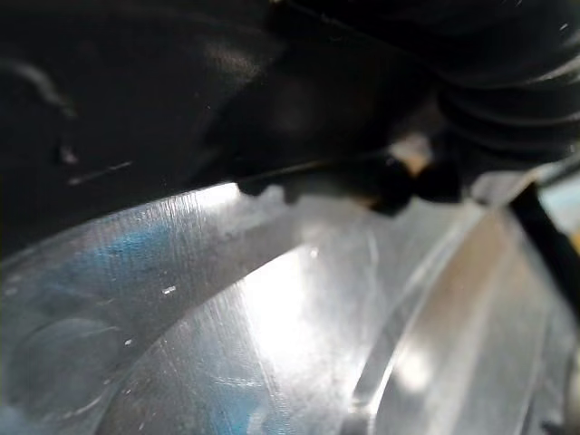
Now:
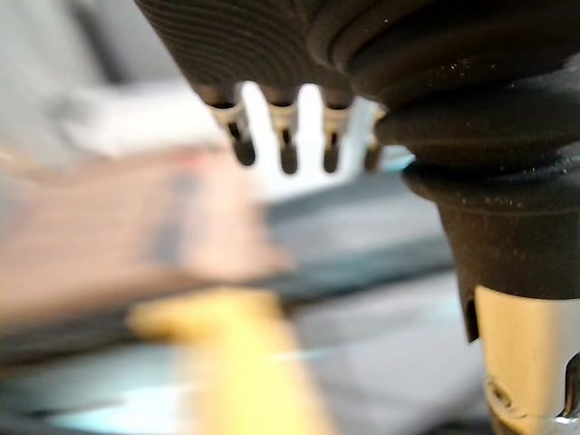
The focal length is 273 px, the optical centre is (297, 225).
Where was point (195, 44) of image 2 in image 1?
moved
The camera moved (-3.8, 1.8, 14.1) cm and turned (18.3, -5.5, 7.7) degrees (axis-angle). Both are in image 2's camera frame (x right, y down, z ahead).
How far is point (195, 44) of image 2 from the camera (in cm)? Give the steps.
Match in image 1: it moved, so can't triangulate
Depth by eye ≈ 7.5 cm
